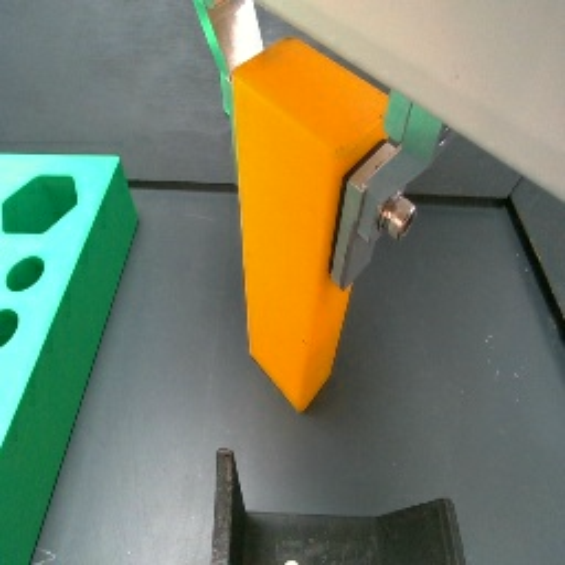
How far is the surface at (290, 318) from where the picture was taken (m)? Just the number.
0.170
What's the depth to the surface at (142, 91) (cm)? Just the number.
31.3
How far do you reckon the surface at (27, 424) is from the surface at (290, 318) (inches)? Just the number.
5.6
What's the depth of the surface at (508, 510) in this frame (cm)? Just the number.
19.1
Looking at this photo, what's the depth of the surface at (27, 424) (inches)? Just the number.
6.9
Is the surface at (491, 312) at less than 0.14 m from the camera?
no
